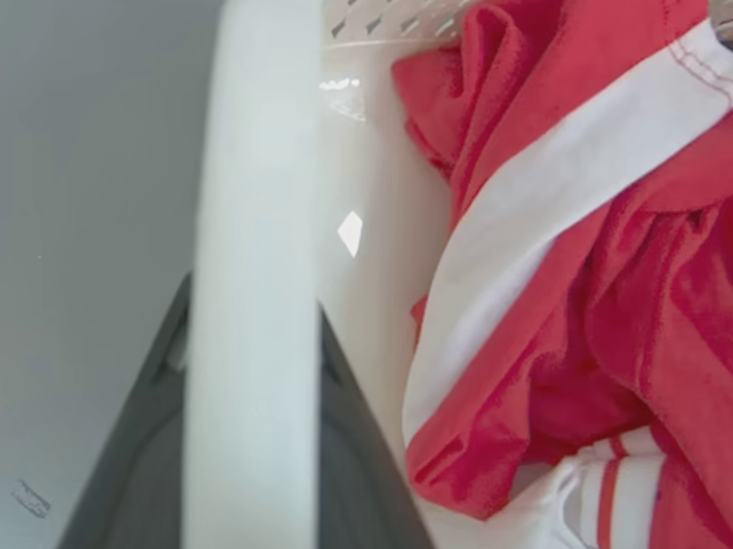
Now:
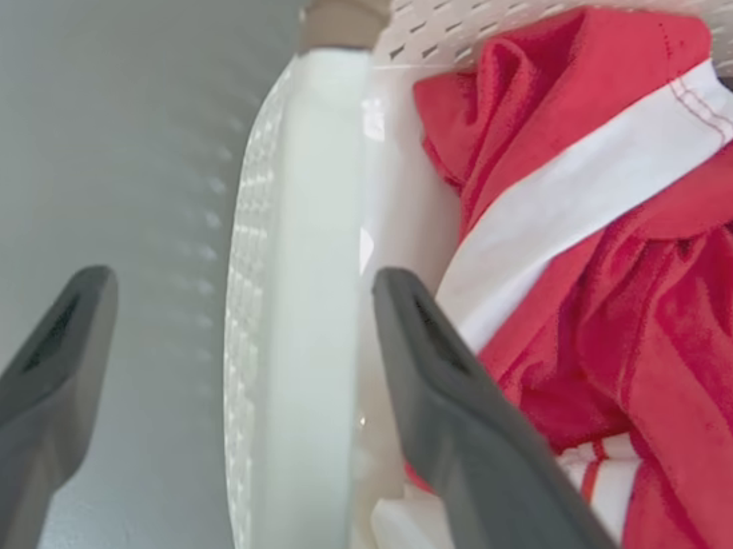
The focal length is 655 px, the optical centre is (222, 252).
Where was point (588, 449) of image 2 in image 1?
[605, 446]
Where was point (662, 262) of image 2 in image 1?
[674, 237]
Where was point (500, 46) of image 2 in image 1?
[484, 11]
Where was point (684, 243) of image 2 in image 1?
[695, 215]
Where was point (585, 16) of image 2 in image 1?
out of view
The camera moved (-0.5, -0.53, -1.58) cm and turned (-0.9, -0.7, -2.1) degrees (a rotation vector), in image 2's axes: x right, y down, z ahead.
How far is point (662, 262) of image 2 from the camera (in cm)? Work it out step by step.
Match in image 1: (674, 237)
Lens distortion: small
Without the rotation = (674, 237) rotated by (0.9, 0.7, 2.1) degrees = (686, 243)
Shift in x = 686 − 662 = 24 px
Pixels from centre = 686 − 222 = 464 px
Depth = (focal length × move right − pixels from centre × move ahead) ÷ shift = (655 × (-0.5) − 464 × (-1.58)) ÷ 24 = (-327.5 − (-733.12)) ÷ 24 = 405.62 ÷ 24 = 16.9 cm
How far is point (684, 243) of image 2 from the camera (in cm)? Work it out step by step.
Match in image 1: (695, 215)
Lens distortion: too large to triangulate
Depth by eye ≈ 17.1 cm
